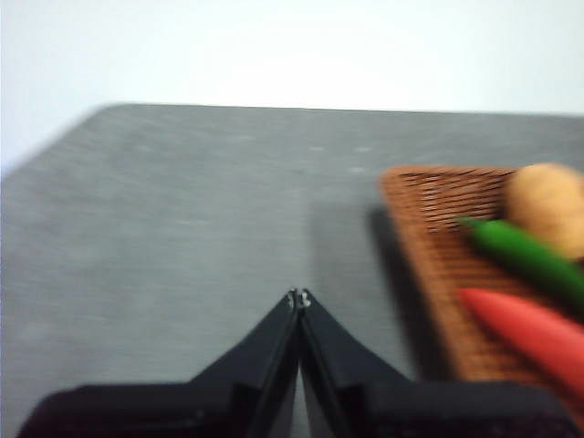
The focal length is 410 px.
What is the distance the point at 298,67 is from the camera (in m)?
0.731

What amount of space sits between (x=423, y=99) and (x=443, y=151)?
20.6 cm

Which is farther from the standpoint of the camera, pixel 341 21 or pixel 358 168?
pixel 341 21

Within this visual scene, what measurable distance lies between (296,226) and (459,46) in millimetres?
529

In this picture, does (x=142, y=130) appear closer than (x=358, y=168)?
No

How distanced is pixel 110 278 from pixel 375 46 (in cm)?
59.5

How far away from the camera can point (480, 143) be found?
64.6 cm

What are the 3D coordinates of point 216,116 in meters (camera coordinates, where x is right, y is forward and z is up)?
(-0.140, 0.705, 0.176)

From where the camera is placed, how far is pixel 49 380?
0.247m

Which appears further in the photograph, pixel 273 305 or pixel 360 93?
pixel 360 93

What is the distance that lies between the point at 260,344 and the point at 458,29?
769mm

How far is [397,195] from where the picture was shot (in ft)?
1.096

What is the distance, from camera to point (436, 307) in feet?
0.762

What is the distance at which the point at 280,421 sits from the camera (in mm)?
94

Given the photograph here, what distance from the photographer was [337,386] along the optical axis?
7.6 cm

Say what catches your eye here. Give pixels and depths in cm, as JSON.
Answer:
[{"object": "brown wicker basket", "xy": [437, 236], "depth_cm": 38.5}, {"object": "carrot", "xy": [535, 330], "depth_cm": 25.8}]

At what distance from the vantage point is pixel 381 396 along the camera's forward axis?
55mm

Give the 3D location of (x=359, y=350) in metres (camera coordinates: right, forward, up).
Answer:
(0.013, 0.091, -0.029)
